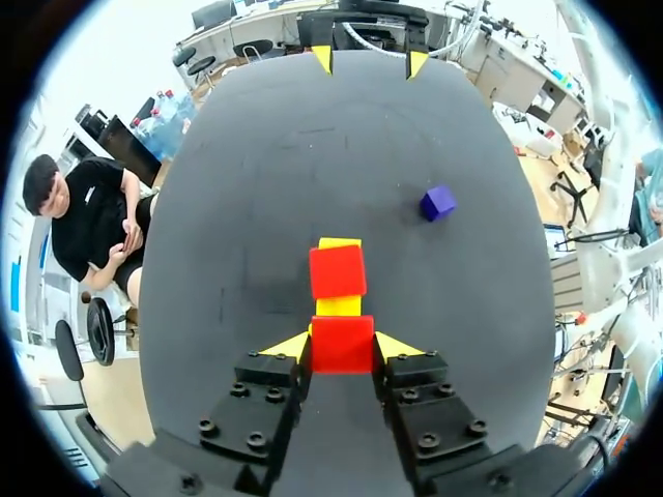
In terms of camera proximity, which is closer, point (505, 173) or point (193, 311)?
point (193, 311)

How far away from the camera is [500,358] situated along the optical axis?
207 mm

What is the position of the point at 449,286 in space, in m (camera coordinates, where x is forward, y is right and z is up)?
(0.237, 0.129, -0.040)

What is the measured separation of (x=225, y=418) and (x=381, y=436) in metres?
0.236

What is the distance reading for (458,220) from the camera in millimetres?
260

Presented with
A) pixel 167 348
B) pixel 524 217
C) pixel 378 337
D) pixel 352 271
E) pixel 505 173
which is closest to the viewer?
pixel 378 337

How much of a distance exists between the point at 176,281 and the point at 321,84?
44.9 centimetres

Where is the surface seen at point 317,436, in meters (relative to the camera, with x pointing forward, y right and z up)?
(0.192, -0.029, -0.220)

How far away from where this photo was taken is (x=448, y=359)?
214 millimetres

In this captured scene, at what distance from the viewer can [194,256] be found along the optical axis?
25.6 centimetres

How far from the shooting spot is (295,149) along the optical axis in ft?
0.977

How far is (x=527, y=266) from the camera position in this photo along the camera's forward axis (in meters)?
0.238

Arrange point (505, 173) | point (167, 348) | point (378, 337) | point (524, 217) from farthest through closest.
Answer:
point (505, 173) → point (524, 217) → point (167, 348) → point (378, 337)

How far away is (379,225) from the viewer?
26.0 centimetres

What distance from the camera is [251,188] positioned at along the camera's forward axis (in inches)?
11.08

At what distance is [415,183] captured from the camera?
27.6 centimetres

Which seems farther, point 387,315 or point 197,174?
point 197,174

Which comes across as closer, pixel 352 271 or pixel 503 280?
pixel 352 271

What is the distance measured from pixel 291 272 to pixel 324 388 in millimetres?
140

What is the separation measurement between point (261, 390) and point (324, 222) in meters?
0.217

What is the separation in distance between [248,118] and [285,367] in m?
0.422

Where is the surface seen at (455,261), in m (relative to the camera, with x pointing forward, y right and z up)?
(0.245, 0.142, -0.010)

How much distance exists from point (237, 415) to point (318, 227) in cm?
22.8
